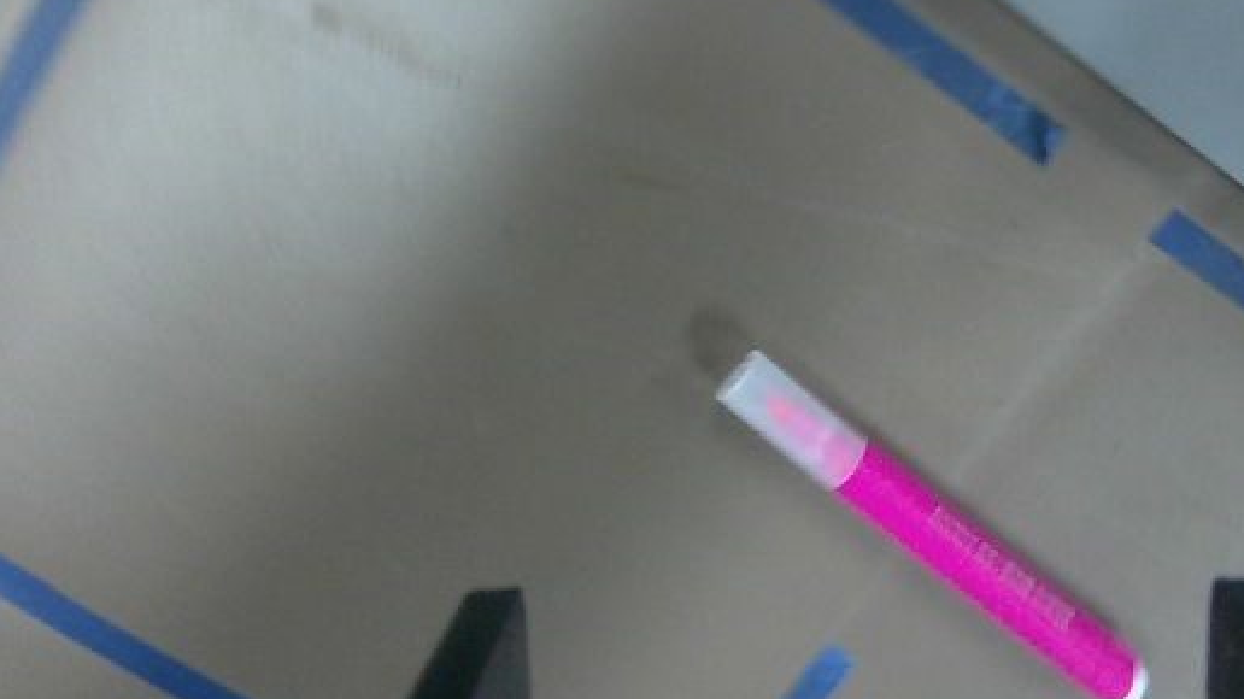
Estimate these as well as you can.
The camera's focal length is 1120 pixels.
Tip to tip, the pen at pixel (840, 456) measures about 13.6 centimetres.
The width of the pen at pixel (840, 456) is 1.5 centimetres.
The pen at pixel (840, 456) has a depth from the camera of 26.7 centimetres.
